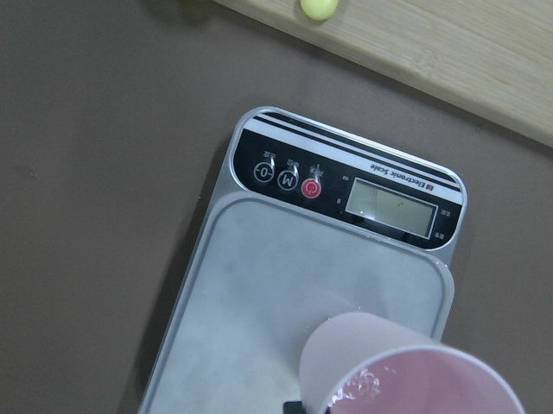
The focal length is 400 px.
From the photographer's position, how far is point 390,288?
0.221m

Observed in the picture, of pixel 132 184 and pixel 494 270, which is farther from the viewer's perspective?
pixel 494 270

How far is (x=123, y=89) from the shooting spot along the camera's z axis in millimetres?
243

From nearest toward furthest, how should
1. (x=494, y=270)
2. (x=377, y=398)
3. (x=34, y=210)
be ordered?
(x=377, y=398)
(x=34, y=210)
(x=494, y=270)

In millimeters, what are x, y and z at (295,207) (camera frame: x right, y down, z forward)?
(10, -1, 218)

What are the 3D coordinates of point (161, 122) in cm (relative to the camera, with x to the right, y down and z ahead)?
(-7.1, -5.3, 24.5)

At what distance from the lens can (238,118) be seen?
251mm

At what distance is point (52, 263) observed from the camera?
0.235m

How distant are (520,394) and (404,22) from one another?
0.256m

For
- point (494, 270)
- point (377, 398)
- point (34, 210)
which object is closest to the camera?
point (377, 398)

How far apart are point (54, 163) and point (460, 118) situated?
0.848 ft

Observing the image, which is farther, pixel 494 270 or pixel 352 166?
pixel 494 270

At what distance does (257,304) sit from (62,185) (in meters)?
0.135

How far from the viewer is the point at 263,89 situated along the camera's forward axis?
0.831 feet

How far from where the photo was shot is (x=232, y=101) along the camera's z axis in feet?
0.821

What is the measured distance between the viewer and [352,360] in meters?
0.155

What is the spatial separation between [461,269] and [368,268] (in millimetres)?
86

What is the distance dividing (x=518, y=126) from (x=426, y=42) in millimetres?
83

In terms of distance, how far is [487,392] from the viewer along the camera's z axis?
0.577ft

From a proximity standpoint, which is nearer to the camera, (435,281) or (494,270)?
(435,281)

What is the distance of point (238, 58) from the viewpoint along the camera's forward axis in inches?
9.94

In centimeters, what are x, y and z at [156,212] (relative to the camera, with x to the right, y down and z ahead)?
(-7.3, 0.2, 24.3)

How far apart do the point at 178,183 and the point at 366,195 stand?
114mm
